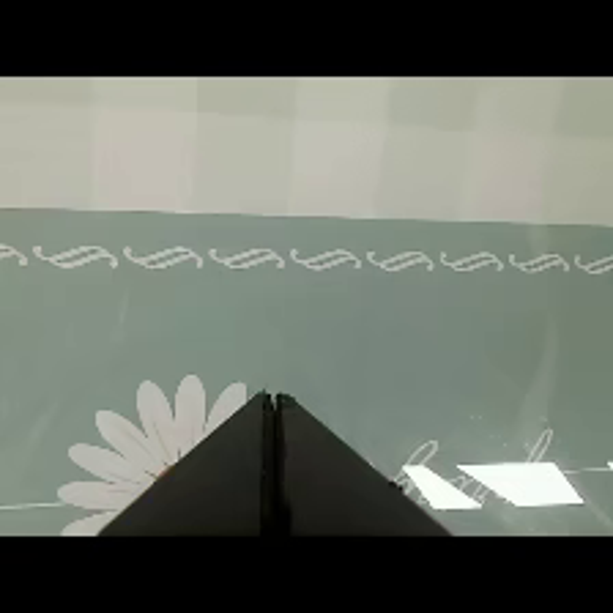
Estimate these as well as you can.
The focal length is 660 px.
Input: The point at x=192, y=157 or the point at x=496, y=261: which one is farther away from the camera?
Output: point at x=496, y=261
Input: If I drew a straight line from the point at x=173, y=225 to the point at x=195, y=179, how long would it be? Give it in cm.
Output: 2.1
Input: Camera distance of the point at x=173, y=225? Give it in cm.
Output: 26.6
